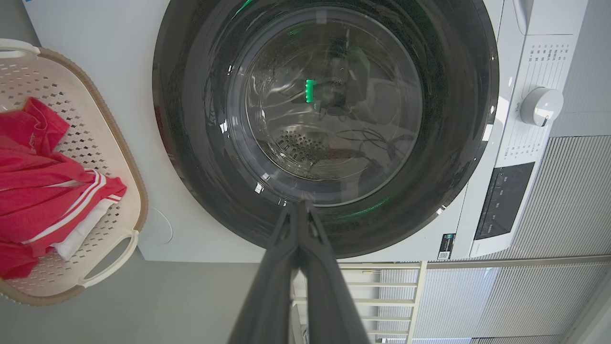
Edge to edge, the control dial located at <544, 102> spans 46 mm.
